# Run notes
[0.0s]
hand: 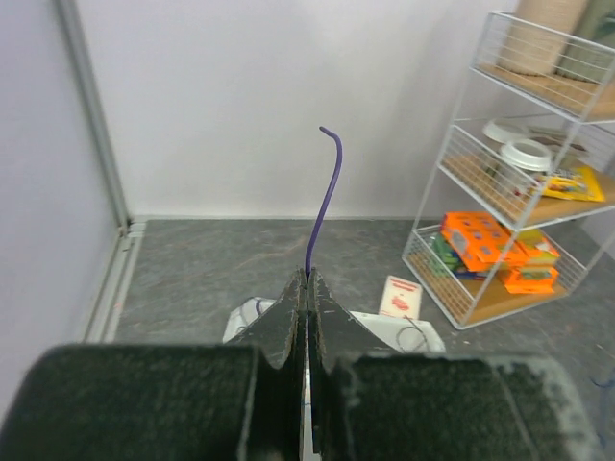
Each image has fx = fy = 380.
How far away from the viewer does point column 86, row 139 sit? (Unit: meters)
~0.68 m
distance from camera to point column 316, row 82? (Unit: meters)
~0.72 m
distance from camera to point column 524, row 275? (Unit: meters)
~0.75 m
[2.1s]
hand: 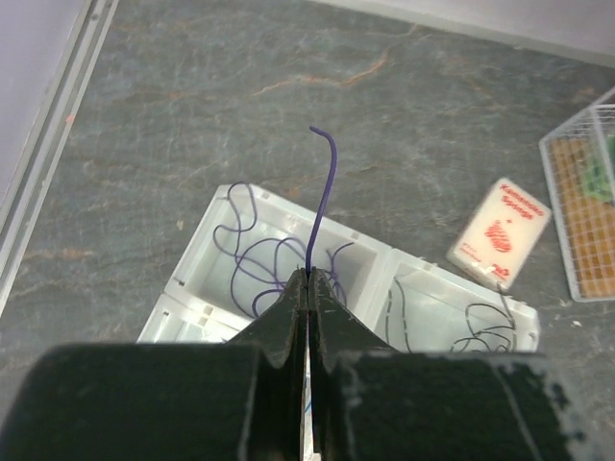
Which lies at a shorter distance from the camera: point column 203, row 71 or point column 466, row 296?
point column 466, row 296
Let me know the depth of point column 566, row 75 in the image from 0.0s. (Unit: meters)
~0.56 m
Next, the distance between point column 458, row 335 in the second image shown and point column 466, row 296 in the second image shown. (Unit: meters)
~0.07 m
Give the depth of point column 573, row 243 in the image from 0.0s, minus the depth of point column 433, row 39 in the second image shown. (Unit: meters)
0.46 m
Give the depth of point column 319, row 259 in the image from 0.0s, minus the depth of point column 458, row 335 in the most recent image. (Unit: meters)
0.40 m
